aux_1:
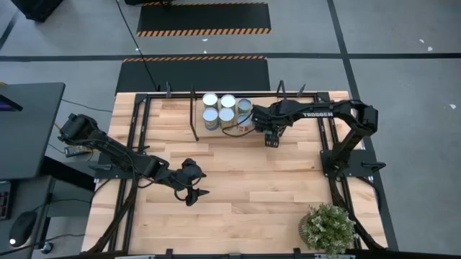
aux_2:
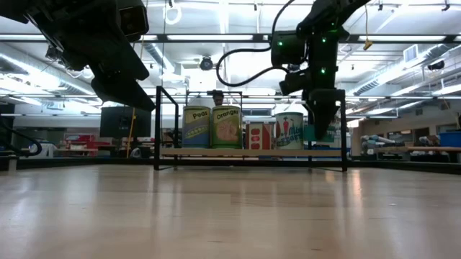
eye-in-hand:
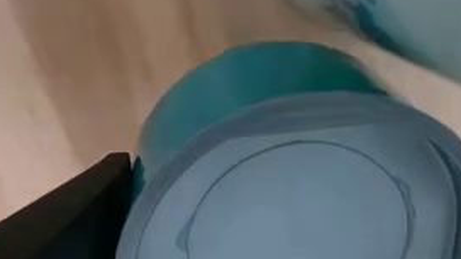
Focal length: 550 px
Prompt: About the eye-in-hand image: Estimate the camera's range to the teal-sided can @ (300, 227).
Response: 94mm

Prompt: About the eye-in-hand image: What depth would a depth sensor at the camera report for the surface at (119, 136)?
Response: 181mm

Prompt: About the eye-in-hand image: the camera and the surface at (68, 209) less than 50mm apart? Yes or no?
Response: No

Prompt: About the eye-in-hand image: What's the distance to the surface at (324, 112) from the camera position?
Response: 80mm

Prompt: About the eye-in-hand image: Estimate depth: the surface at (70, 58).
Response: 169mm

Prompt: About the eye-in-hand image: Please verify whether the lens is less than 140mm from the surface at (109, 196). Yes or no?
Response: Yes

